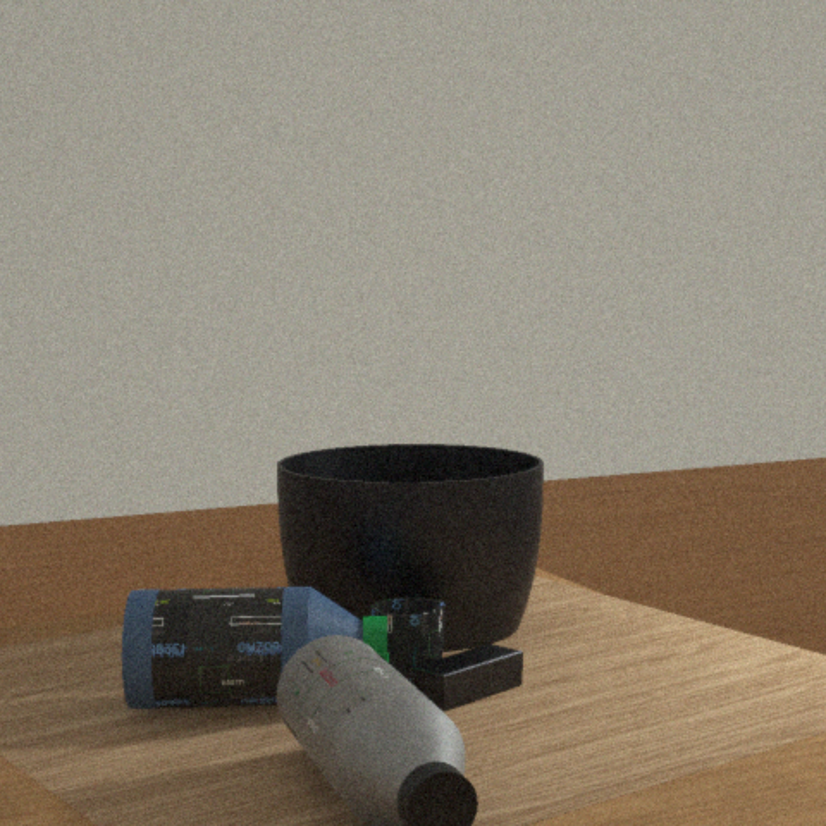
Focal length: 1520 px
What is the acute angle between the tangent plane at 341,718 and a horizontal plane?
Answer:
50°.
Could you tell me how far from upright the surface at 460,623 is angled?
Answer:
16°.
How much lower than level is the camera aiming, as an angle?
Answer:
7°.
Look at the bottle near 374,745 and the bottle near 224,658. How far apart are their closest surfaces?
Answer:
4 cm.
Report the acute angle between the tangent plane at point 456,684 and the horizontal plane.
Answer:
90°.
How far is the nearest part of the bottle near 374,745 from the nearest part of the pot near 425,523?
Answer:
15 cm.
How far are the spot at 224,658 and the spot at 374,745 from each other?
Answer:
19 cm.
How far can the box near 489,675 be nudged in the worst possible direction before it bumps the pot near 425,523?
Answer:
5 cm.
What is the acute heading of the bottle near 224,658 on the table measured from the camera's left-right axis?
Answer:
1°.
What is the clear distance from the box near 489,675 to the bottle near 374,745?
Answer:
5 cm.
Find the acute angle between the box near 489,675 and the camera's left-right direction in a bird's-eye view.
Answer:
45°.
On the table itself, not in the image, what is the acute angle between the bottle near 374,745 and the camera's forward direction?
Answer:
18°.
